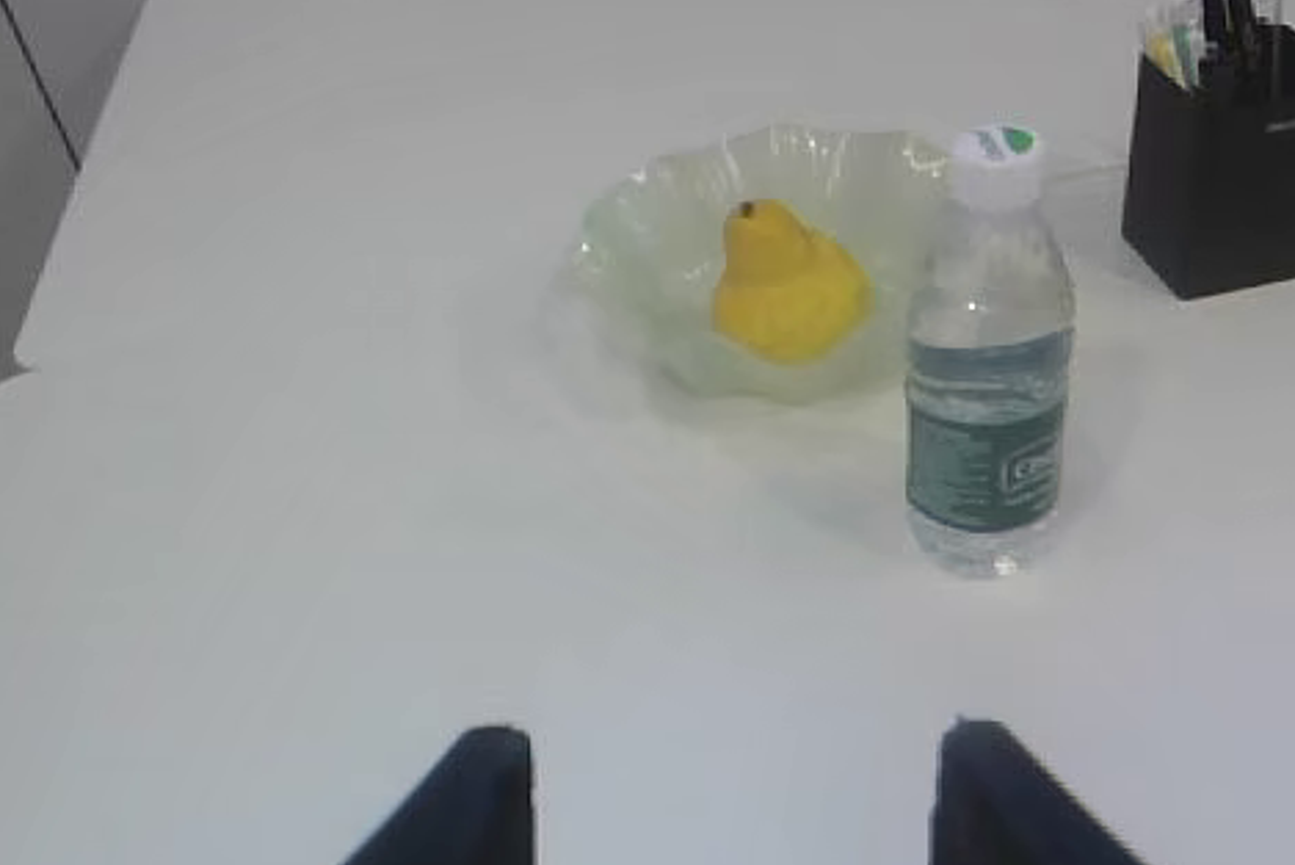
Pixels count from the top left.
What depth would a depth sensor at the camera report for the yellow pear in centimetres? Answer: 61.8 centimeters
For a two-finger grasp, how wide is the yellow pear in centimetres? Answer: 6.9 centimeters
